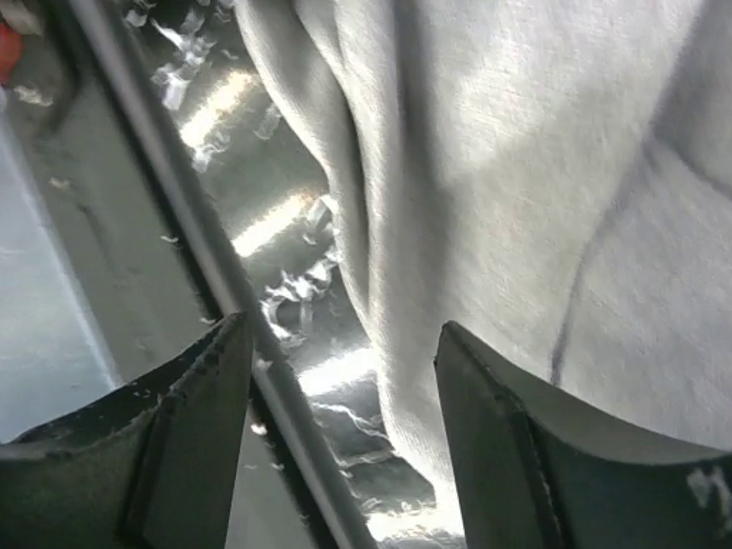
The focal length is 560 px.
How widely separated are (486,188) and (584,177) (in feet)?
0.093

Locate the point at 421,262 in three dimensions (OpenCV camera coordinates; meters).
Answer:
(0.018, -0.004, 0.188)

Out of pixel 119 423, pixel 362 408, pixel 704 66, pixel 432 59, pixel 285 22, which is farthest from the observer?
pixel 362 408

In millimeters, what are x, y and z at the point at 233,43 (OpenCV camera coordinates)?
(-57, -99, 236)

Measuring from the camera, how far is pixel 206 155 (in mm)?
264

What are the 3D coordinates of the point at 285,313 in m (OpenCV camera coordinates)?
(-0.038, 0.018, 0.260)

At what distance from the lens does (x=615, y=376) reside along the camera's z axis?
0.509 feet

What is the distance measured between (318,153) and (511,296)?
7.9 cm

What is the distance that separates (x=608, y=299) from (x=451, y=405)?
0.054 m

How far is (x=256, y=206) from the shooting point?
0.253 m

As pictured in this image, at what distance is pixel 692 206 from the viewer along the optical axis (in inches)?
5.81

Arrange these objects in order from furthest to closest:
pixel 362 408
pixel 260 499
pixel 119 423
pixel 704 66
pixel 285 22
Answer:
pixel 260 499 > pixel 362 408 > pixel 285 22 > pixel 704 66 > pixel 119 423

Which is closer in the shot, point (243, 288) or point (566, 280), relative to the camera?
point (566, 280)

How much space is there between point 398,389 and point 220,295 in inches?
5.12

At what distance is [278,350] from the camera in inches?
10.60

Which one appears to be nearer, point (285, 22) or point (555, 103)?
point (555, 103)

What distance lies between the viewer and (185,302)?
301 mm

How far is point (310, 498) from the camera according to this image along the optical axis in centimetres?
28.6

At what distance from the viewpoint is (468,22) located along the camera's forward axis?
0.162m

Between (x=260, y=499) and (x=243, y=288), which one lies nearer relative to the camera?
(x=243, y=288)

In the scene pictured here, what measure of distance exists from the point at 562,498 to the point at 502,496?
2.6 centimetres

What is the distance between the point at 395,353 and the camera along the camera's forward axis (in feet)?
0.628

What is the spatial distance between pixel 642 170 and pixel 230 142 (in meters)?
0.173
